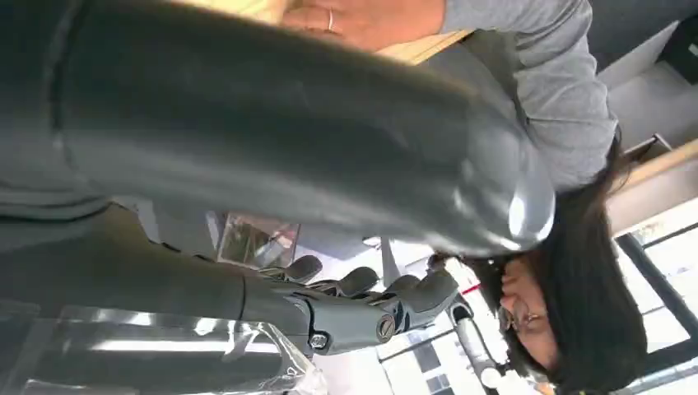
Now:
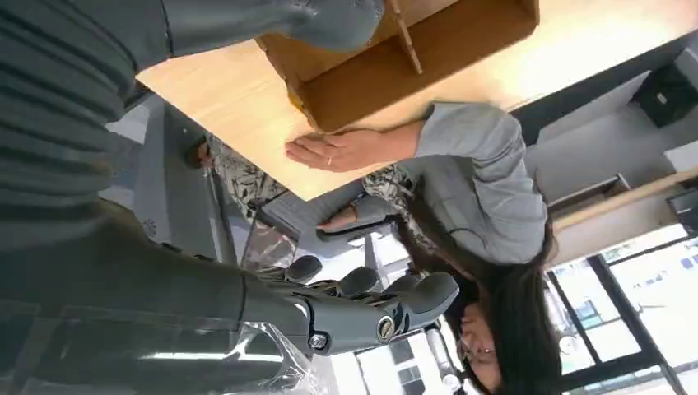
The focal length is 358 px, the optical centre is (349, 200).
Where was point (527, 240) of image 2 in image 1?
[589, 147]
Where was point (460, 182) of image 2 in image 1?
[493, 91]
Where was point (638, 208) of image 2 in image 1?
[680, 172]
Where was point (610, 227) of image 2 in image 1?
[648, 197]
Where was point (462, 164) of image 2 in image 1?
[493, 70]
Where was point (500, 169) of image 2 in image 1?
[558, 44]
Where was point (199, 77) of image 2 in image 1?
out of view
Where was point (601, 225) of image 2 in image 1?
[637, 196]
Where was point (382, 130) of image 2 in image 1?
out of view
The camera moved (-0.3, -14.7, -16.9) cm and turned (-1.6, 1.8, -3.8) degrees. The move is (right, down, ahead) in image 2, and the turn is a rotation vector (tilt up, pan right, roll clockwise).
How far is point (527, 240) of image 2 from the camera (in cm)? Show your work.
In image 1: (589, 147)
Lens distortion: small
With the camera's turn undone = (589, 147) rotated by (1.6, -1.8, 3.8) degrees = (577, 153)
Shift in y = 153 - 240 = -87 px
Pixels from centre = 153 - 200 = -47 px
Depth = (focal length * move down - pixels from centre * move ahead) / shift = (358 * (-14.7) - (-47) * (-16.9)) / (-87) = (-5262.6 - 794.3) / (-87) = -6056.9 / (-87) = 69.6 cm
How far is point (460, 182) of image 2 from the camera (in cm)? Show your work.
In image 1: (493, 91)
Lens distortion: small
With the camera's turn undone = (493, 91) rotated by (1.6, -1.8, 3.8) degrees = (488, 91)
Shift in y = 91 - 182 = -91 px
Pixels from centre = 91 - 200 = -109 px
Depth = (focal length * move down - pixels from centre * move ahead) / shift = (358 * (-14.7) - (-109) * (-16.9)) / (-91) = (-5262.6 - 1842.1) / (-91) = -7104.7 / (-91) = 78.1 cm
